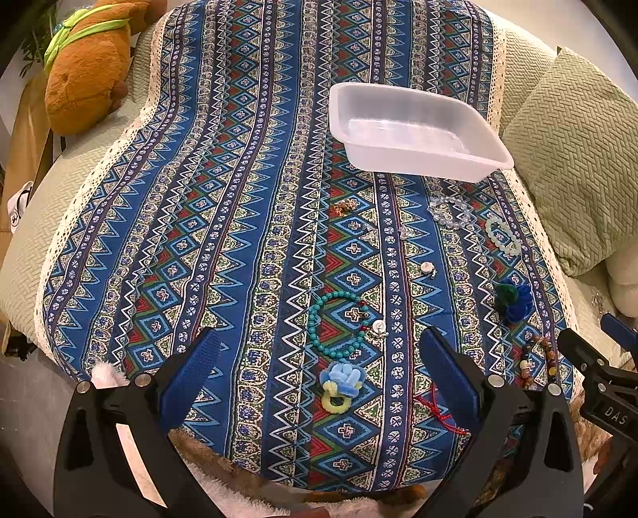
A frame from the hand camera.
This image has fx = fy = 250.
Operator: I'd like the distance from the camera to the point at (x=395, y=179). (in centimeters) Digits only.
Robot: 32.6
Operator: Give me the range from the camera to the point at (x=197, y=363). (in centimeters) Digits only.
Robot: 8.5
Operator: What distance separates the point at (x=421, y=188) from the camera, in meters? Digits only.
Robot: 0.318
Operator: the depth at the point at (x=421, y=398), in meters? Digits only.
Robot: 0.180
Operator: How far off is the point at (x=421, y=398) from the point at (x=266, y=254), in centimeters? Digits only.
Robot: 21.3
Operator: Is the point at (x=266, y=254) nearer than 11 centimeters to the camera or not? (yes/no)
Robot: No
